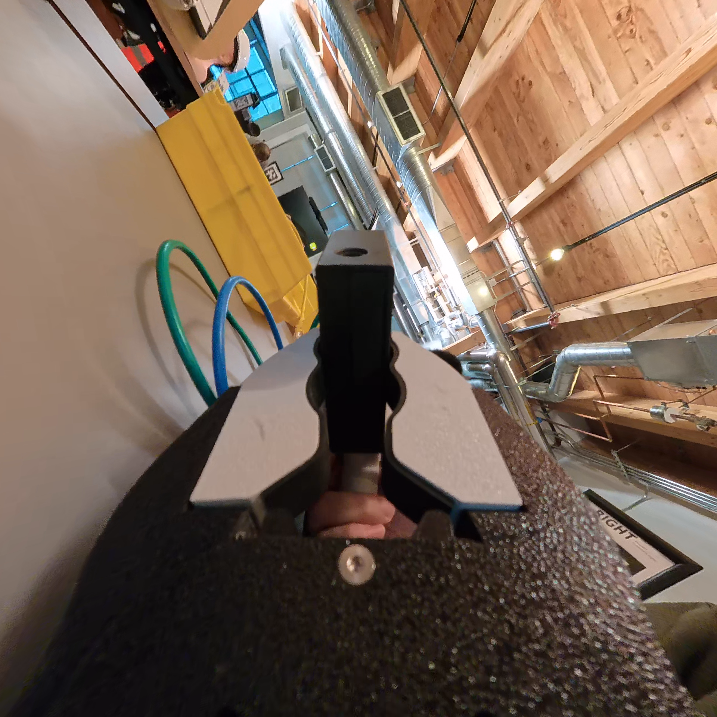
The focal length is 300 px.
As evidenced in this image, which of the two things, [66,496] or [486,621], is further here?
[66,496]

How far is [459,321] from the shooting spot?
4.736m

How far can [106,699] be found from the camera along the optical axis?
0.037 metres

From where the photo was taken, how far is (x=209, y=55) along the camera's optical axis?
319mm

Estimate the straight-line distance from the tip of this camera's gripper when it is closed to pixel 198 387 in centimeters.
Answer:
8.3

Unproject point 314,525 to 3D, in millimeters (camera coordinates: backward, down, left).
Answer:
(-176, 97, 25)

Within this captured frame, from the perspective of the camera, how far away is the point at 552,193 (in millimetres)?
3045

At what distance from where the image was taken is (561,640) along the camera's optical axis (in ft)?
0.135

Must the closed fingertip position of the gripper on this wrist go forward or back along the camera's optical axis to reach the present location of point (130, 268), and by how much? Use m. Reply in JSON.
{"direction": "forward", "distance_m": 0.027}

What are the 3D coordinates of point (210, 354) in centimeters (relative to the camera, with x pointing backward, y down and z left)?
(-21.8, -0.3, 10.7)

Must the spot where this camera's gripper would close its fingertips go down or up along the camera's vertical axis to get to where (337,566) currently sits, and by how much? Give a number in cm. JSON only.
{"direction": "down", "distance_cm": 4.5}

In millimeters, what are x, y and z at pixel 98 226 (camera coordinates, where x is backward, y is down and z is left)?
(-161, -71, 139)

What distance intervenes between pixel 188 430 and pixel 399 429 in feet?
0.179

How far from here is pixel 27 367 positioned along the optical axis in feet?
0.288

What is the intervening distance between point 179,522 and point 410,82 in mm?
5672

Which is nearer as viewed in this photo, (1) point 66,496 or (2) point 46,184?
(1) point 66,496

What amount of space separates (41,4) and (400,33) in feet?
15.545

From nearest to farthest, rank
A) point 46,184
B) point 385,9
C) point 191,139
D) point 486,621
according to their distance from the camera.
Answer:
point 486,621 < point 46,184 < point 191,139 < point 385,9

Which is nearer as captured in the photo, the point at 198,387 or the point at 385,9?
the point at 198,387

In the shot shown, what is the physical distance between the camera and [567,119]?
258.4 centimetres

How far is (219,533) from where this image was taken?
0.057 m

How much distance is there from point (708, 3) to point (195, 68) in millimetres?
2834

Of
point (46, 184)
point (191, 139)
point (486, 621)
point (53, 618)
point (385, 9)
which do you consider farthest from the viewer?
point (385, 9)

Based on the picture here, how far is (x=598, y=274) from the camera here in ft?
9.922

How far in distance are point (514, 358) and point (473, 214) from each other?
2151 mm

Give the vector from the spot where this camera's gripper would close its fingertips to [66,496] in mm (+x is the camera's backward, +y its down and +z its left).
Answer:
(62, 48, 78)

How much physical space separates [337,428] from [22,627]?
88 millimetres
